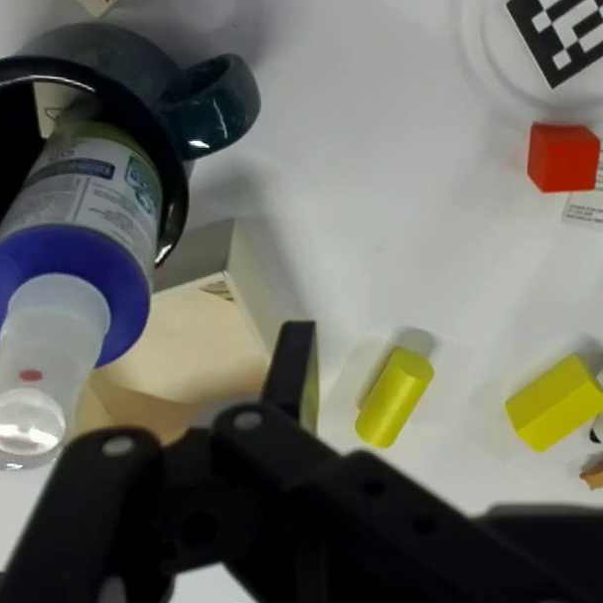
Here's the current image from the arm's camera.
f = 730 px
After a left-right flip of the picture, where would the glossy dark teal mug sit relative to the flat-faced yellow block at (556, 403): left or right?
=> Right
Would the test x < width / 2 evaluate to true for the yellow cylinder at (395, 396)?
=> No
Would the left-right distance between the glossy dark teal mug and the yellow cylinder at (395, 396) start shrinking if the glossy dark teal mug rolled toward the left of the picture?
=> No
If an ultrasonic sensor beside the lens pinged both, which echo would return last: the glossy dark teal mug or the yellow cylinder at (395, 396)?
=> The yellow cylinder
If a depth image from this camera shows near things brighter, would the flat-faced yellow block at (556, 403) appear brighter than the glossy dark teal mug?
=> No
